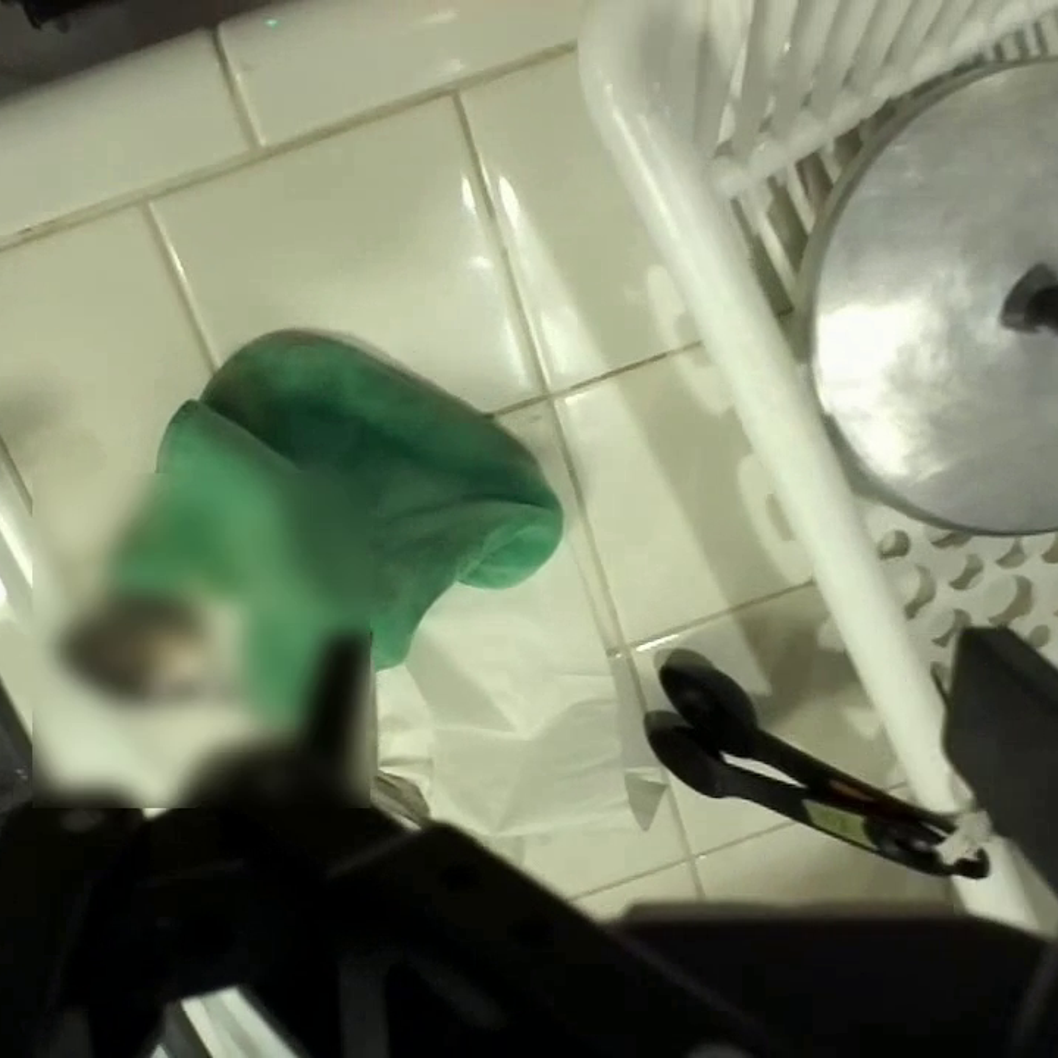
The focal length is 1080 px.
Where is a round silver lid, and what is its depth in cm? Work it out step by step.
Pixel: (1049, 293)
Opposite edges: (1031, 63), (1050, 529)
Apparent size = √((1050 - 1031)² + (529 - 63)²) = 466 px
Real size ≈ 15.3 cm
Distance from the camera = focal length · real size / apparent size = 1080 · 15.3 / 466 = 35.5 cm
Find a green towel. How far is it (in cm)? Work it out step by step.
Pixel: (403, 472)
Opposite edges: (190, 402), (425, 611)
Apparent size = √((425 - 190)² + (611 - 402)²) = 314 px
Real size ≈ 11.1 cm
Distance from the camera = focal length · real size / apparent size = 1080 · 11.1 / 314 = 38.2 cm
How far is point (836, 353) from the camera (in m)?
0.357
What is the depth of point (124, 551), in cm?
41.0
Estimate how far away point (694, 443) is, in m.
0.424
